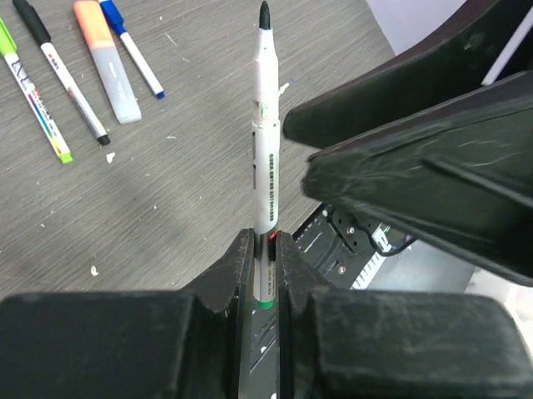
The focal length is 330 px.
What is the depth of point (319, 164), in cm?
9.3
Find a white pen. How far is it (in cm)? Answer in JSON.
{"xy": [265, 124], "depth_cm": 10.9}
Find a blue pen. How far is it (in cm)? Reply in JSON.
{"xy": [115, 21], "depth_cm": 31.8}
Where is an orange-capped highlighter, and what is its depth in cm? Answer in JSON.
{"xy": [93, 24], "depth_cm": 30.1}
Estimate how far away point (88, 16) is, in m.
0.30
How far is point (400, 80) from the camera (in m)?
0.13
